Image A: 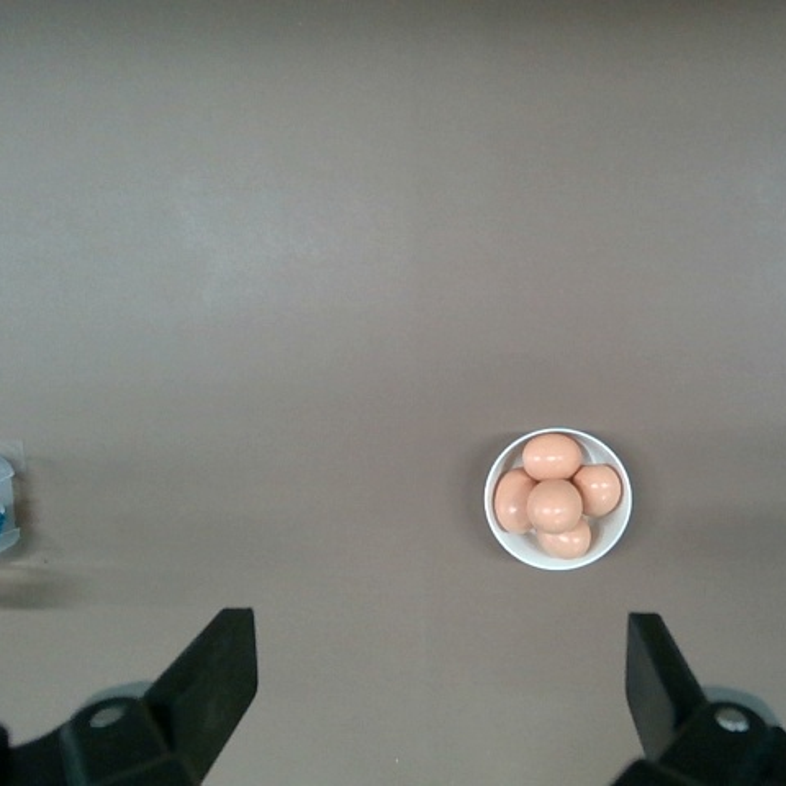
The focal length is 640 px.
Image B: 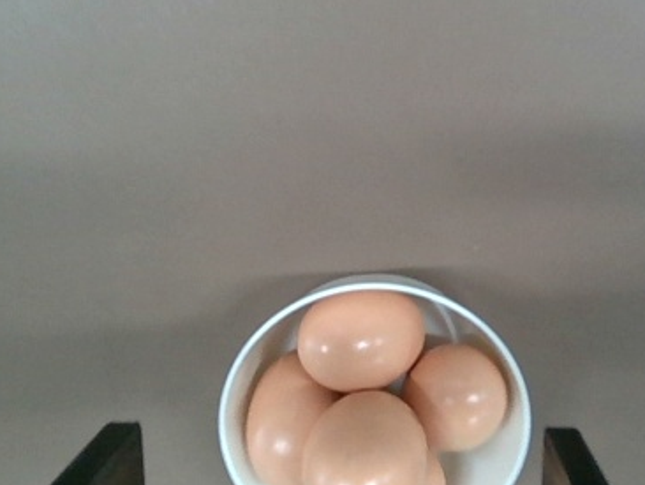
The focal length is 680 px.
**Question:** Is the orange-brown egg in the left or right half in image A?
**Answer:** Right.

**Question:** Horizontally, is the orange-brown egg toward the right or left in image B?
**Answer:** Right.

